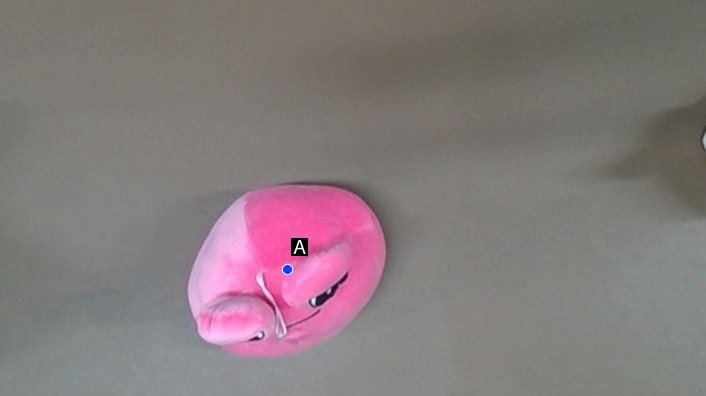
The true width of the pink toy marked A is 17.1 cm.
